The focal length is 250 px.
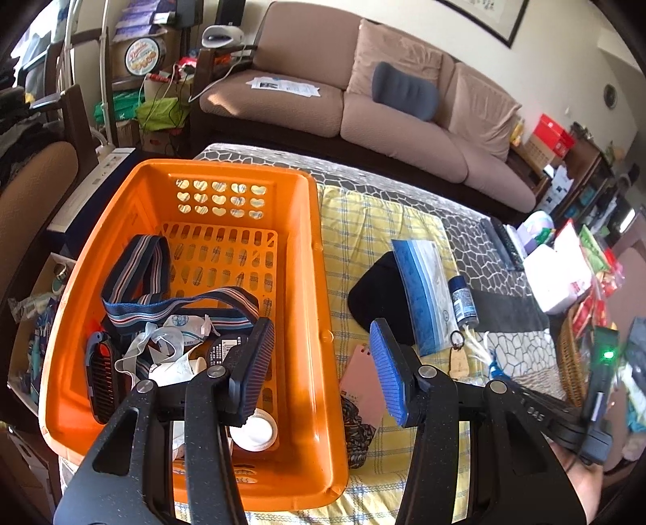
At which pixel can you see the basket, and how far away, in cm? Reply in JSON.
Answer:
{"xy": [318, 258], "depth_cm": 22.4}

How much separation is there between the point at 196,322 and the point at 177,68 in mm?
1369

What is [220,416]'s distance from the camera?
0.062 meters

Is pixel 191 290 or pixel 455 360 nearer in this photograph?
pixel 191 290

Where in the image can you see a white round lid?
(258,434)

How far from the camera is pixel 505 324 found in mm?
382

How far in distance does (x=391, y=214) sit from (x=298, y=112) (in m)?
0.662

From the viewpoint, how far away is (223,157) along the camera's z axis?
1.528 ft

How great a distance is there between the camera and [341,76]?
3.685 ft

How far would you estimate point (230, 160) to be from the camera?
46.4cm

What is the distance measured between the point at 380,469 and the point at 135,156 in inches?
40.38

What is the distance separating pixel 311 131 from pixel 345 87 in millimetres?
555

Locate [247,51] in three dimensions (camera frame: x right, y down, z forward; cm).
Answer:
(-44.1, -125.4, 105.4)

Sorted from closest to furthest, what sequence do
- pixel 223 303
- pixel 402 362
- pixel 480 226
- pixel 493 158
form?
pixel 402 362 < pixel 223 303 < pixel 480 226 < pixel 493 158

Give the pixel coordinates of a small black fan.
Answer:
(103, 380)

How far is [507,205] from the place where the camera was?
1.097 m

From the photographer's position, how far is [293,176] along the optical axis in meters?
0.297

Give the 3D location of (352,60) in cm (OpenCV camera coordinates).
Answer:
(17.5, -111.2, 105.3)

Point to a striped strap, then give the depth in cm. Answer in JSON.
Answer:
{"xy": [153, 275], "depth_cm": 24.1}

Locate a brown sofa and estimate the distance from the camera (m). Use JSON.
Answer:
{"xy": [363, 101], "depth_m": 1.027}

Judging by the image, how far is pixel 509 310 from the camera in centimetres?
40.9

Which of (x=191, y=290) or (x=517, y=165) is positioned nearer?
(x=191, y=290)
